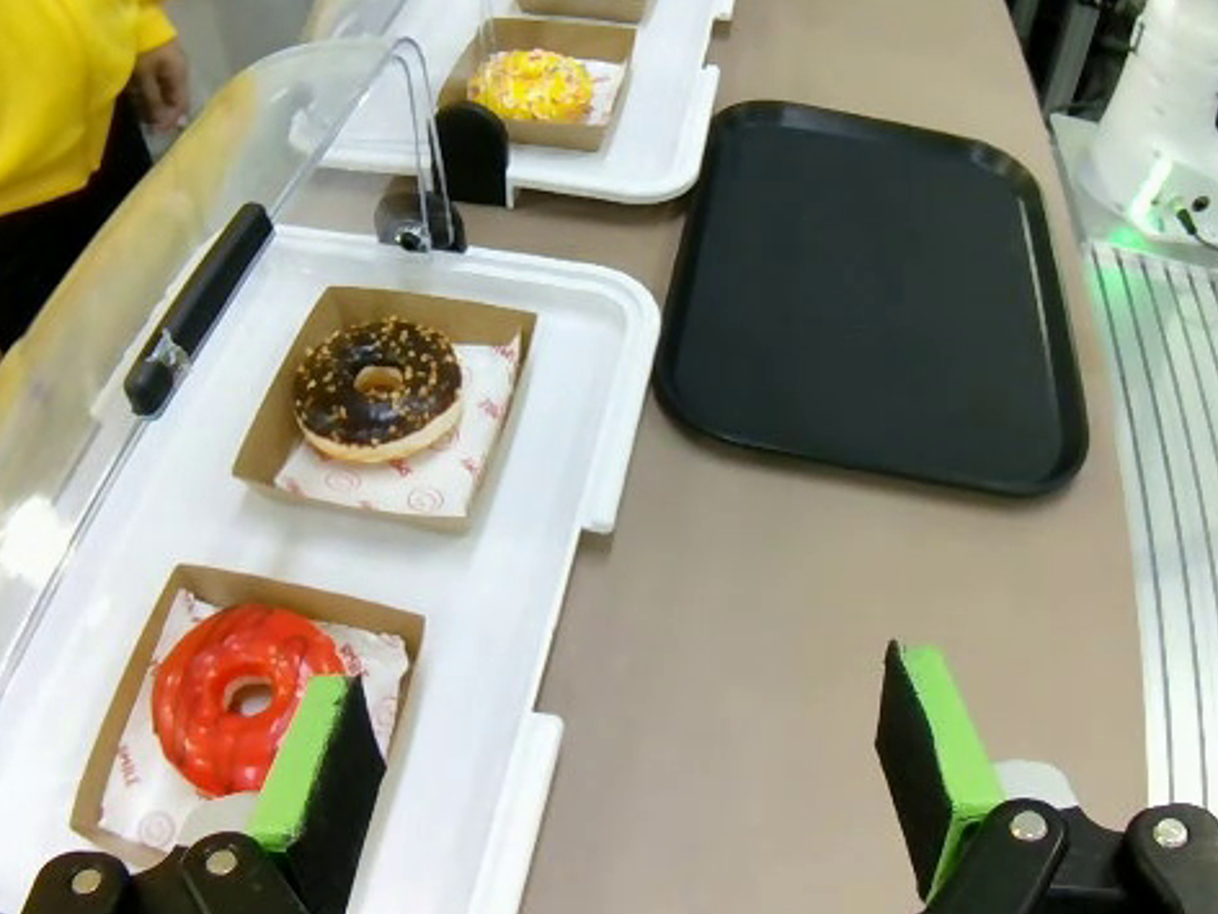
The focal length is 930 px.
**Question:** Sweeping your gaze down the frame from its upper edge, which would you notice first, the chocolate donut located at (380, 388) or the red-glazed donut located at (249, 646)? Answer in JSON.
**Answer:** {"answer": "the chocolate donut"}

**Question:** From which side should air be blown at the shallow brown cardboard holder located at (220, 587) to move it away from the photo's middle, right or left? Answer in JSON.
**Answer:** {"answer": "right"}

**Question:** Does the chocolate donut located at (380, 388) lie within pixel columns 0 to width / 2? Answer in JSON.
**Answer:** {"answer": "yes"}

